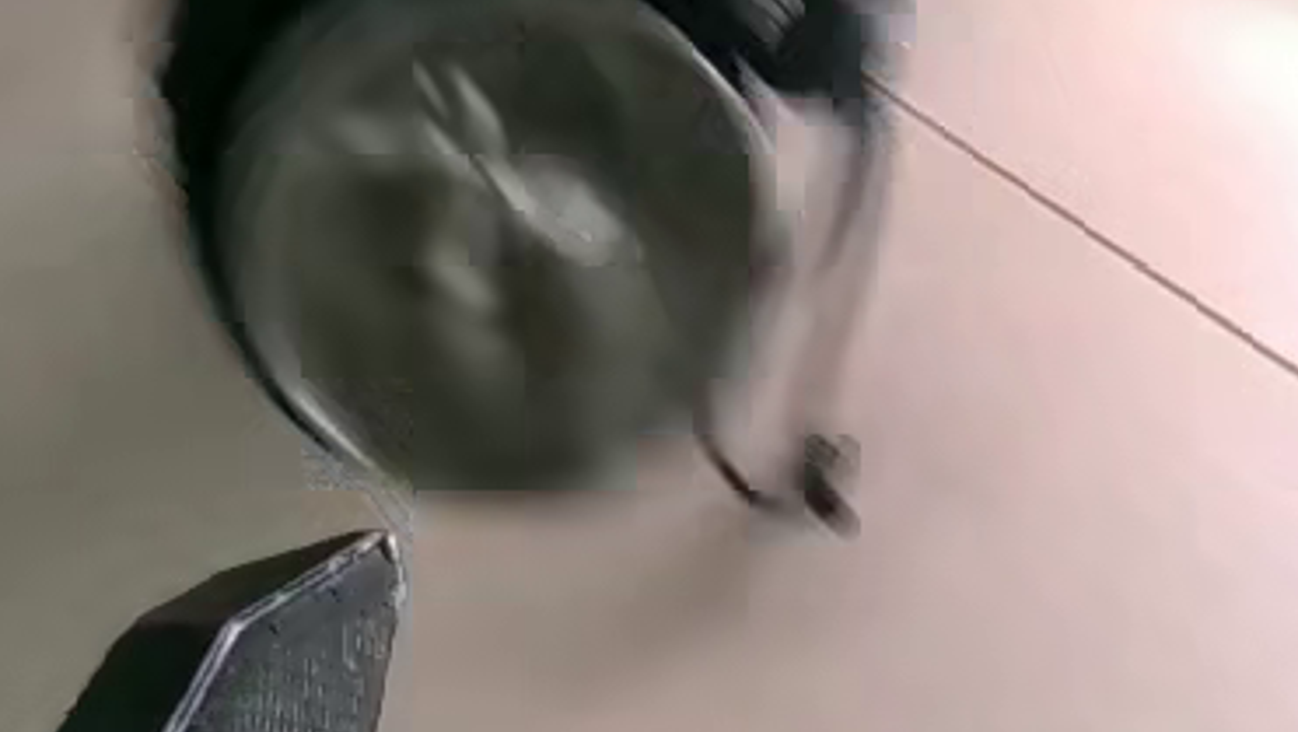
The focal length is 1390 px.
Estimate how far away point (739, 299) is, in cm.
13.5
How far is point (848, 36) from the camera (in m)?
0.14
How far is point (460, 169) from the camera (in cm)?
12.5
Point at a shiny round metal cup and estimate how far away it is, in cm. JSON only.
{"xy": [491, 225], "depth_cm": 12.7}
